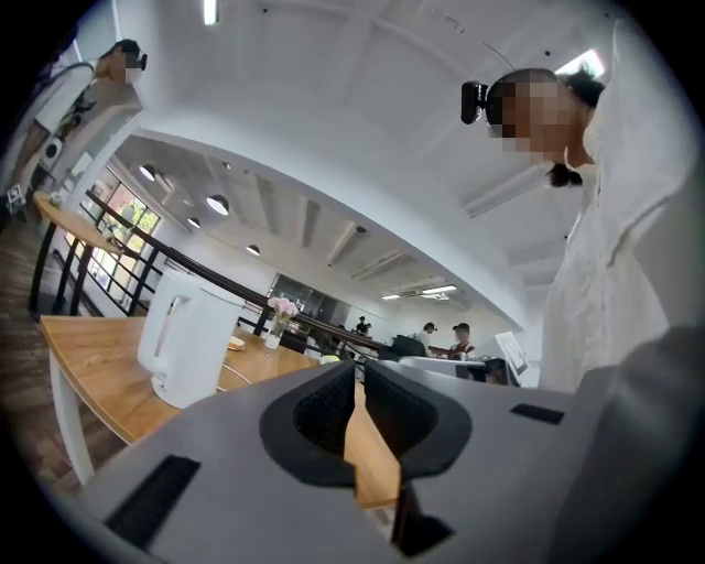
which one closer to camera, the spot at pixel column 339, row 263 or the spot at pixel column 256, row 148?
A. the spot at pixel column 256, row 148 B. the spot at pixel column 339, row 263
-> A
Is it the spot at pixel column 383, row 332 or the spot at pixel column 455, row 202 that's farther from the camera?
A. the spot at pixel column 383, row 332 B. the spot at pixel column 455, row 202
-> A
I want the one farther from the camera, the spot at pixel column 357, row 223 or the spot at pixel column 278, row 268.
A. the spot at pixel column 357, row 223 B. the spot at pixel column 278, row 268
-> B
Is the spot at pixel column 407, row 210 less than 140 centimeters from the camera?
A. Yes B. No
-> B
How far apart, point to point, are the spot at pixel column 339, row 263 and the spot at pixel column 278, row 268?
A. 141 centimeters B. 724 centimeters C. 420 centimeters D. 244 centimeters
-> D
